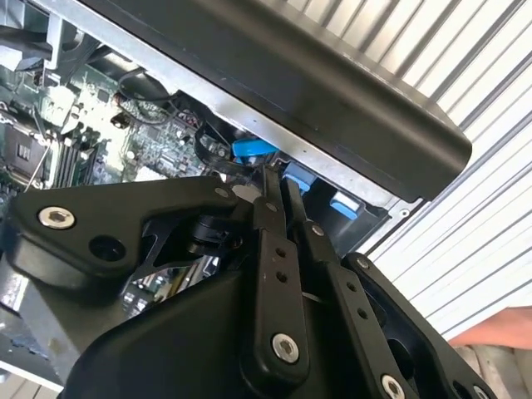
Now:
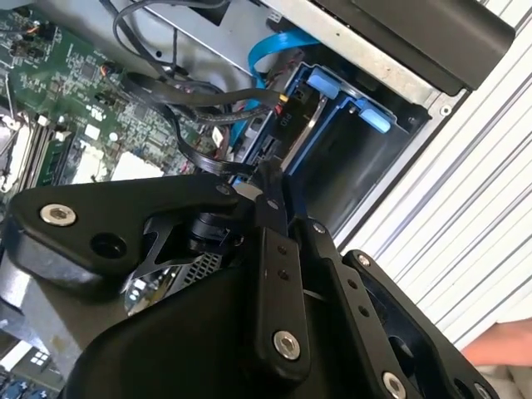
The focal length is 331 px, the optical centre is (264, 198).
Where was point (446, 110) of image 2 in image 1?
[405, 213]
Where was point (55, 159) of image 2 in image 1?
[82, 173]
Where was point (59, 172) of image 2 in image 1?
[87, 180]
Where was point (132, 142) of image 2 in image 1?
[148, 158]
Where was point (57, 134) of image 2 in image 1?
[82, 153]
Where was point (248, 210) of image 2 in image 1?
on the gripper
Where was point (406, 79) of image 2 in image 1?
[367, 188]
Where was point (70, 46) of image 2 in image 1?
[85, 73]
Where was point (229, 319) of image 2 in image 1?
on the gripper
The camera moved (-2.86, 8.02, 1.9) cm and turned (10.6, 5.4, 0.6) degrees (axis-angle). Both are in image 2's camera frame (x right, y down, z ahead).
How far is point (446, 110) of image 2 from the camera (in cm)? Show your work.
Match in image 1: (405, 213)
Lens distortion: small
Corrected for the turn = (405, 213) rotated by (-10.6, -5.4, -0.6) degrees = (373, 273)
Shift in y = 273 - 110 = 163 px
Pixels from centre = 273 - 198 = 75 px
Depth = (focal length · move down - pixels from centre · move ahead) / shift = (331 · 8.02 - 75 · 1.9) / 163 = (2654.62 - 142.5) / 163 = 2512.12 / 163 = 15.4 cm
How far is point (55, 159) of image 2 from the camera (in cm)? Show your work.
Match in image 1: (82, 173)
Lens distortion: small
Corrected for the turn = (82, 173) rotated by (-10.6, -5.4, -0.6) degrees = (38, 237)
Shift in y = 237 - 159 = 78 px
Pixels from centre = 237 - 198 = 39 px
Depth = (focal length · move down - pixels from centre · move ahead) / shift = (331 · 8.02 - 39 · 1.9) / 78 = (2654.62 - 74.1) / 78 = 2580.52 / 78 = 33.1 cm
